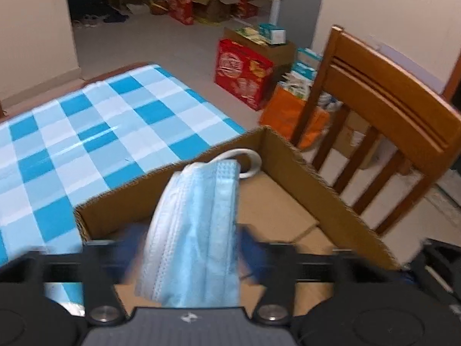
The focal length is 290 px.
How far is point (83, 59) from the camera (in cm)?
223.4
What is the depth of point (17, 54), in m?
1.594
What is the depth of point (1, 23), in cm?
138.7
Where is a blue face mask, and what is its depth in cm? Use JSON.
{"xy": [188, 268], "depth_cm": 12.1}
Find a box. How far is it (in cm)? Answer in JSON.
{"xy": [244, 73], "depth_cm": 169.1}
